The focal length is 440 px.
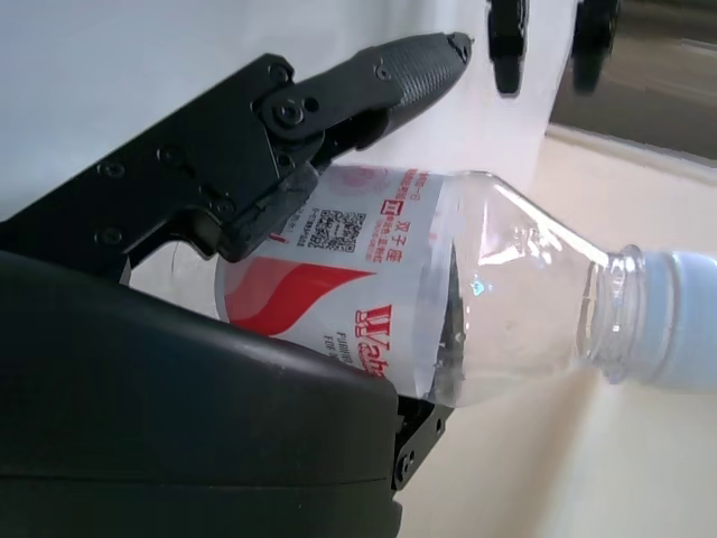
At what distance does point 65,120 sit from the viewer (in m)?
0.124

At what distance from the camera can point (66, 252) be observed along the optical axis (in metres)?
0.061

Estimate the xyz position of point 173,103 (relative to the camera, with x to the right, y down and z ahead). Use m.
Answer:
(-0.067, -0.057, 0.150)

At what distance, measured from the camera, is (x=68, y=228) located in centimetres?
6.2

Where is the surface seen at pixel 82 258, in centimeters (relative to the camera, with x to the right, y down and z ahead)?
(-4.1, -0.2, 6.2)

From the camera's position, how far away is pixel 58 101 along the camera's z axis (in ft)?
0.397

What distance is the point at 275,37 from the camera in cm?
17.8

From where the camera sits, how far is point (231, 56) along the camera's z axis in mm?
164

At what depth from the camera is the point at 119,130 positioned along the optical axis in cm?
13.8

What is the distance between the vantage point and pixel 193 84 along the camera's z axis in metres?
0.155

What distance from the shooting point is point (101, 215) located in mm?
64

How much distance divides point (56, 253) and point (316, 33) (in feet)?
0.567

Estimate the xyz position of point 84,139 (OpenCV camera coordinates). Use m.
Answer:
(-0.085, -0.039, 0.130)
